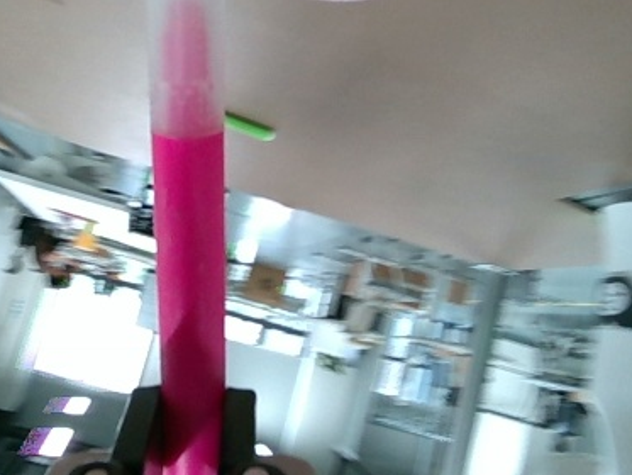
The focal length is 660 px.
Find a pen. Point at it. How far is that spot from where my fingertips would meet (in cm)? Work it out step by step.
Where the fingertips would meet: pixel (196, 430), depth ≈ 16.4 cm
Pen: pixel (188, 223), depth ≈ 13.8 cm
Ahead = object depth − fingertip depth = 13.8 − 16.4 = -2.6 cm
Right of the fingertips ≈ 0.0 cm
Down from the fingertips ≈ -5.3 cm
Straight-line distance = √(ahead² + right² + down²) = √((-2.6)² + 0.0² + (-5.3)²) = 5.9 cm
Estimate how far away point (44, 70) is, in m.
0.915
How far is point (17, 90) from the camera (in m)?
1.080
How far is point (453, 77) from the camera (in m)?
0.585
